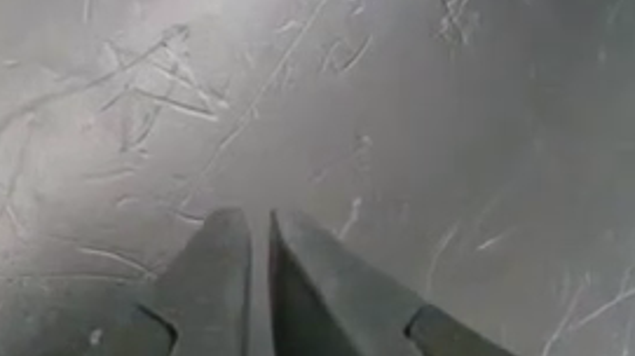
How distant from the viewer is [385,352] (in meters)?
0.069

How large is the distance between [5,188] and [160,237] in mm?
36

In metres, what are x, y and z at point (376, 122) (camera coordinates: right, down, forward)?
(0.013, -0.014, 0.189)

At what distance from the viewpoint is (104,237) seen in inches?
6.46

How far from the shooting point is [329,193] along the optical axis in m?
0.183

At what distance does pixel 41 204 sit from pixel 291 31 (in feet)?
0.239

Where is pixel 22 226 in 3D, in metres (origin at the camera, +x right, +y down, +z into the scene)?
(-0.064, 0.011, 0.158)

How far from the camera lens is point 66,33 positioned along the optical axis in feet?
0.549

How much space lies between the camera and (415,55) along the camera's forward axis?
196 millimetres

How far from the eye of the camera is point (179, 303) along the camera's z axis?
7.6cm

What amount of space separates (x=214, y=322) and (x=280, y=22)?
0.124 meters

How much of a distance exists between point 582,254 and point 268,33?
3.75 inches

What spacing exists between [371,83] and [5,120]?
0.088 meters

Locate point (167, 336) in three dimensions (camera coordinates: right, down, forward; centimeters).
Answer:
(-1.4, 1.4, 6.8)

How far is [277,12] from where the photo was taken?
7.30 inches

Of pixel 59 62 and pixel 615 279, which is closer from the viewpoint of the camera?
pixel 59 62

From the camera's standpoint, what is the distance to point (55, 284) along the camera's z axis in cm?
15.9

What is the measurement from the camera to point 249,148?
0.178 metres

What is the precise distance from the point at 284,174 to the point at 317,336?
0.100 metres

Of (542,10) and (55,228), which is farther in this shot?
(542,10)
